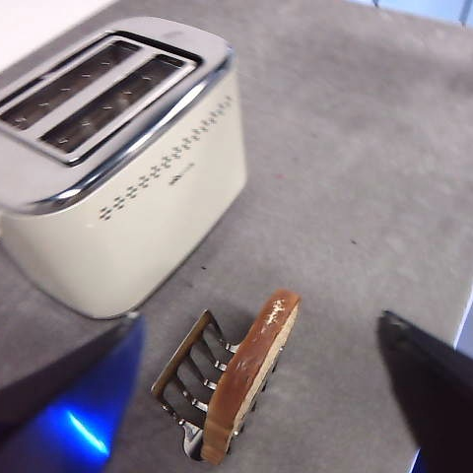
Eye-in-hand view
Which side border of the image, right or left, has less space between it and the toaster?
Answer:
left
Scanning the photo from the right edge inward, does the toaster show up later than the brown crust?
Answer:
yes
If you index the photo as a matrix with rows counted from the top, does the brown crust sit in a later row than the toaster?
Answer:
yes
